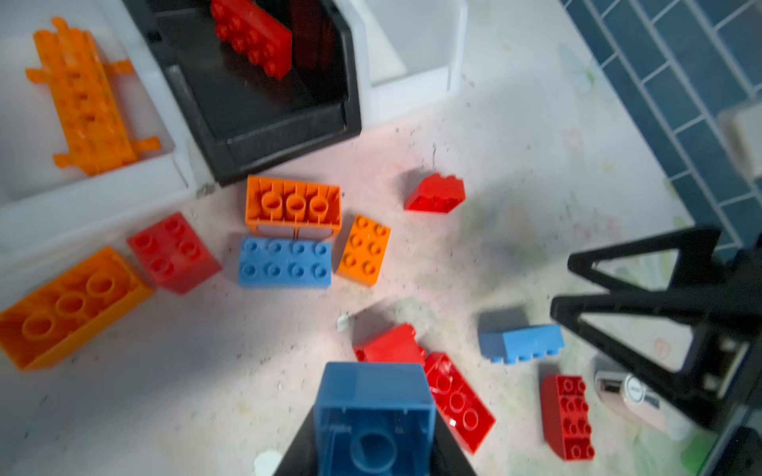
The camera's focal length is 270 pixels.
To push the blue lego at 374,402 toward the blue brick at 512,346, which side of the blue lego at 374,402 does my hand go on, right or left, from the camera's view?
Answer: Left
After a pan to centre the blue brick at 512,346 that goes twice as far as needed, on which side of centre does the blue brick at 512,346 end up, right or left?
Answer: Left
